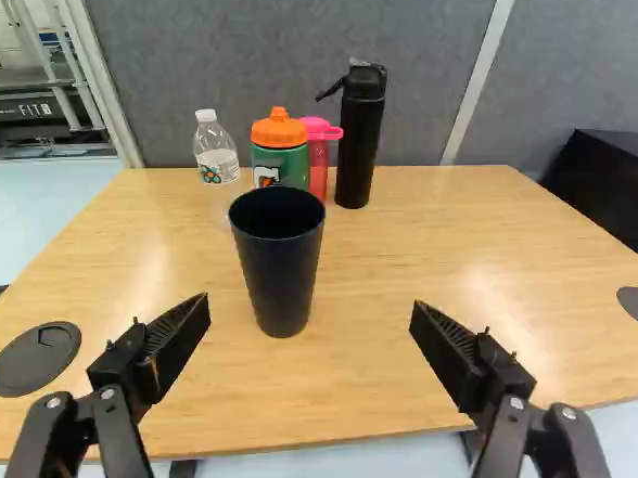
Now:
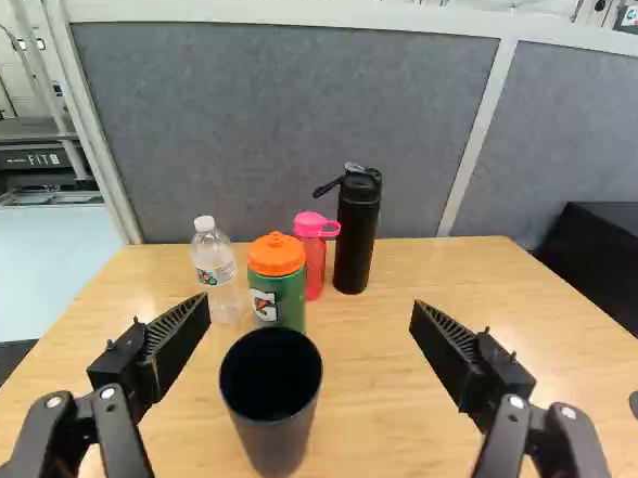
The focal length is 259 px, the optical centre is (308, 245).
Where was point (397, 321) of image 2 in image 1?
[398, 230]
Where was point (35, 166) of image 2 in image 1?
[27, 117]
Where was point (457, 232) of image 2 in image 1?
[461, 160]
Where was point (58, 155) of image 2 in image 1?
[49, 105]
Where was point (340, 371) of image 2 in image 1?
[340, 265]
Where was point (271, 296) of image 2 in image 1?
[275, 172]
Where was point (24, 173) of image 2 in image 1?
[16, 126]
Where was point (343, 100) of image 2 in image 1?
[348, 1]
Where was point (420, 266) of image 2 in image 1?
[422, 188]
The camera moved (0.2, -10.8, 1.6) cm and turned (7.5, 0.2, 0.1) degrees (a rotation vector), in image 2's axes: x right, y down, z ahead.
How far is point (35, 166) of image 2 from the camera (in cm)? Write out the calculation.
In image 1: (27, 117)
Lens distortion: too large to triangulate
Depth ≈ 230.0 cm
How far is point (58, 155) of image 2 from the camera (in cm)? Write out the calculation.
In image 1: (49, 105)
Lens distortion: too large to triangulate
Depth ≈ 224.2 cm
